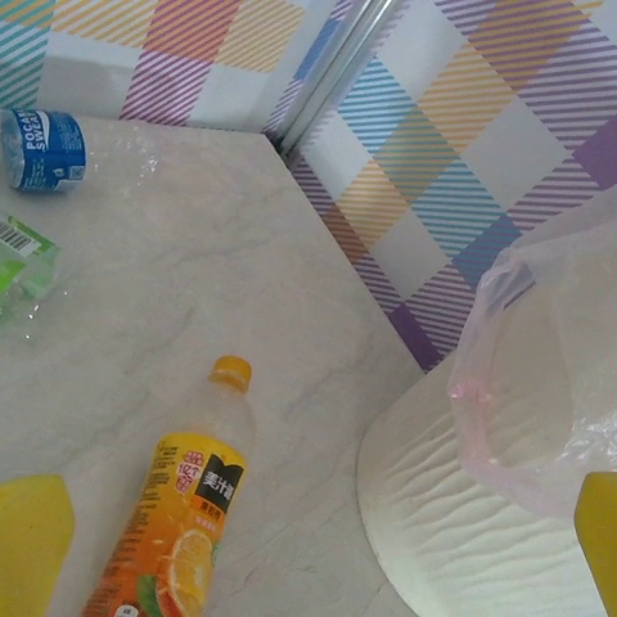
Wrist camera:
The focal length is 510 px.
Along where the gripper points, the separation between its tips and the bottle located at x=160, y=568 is 4 inches.
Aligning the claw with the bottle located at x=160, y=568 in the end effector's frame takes 3 inches to the left and 6 inches down.
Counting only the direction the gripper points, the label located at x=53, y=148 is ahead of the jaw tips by 13 inches.
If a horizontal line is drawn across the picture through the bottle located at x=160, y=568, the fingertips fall above it.
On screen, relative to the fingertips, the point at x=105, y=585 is lower.
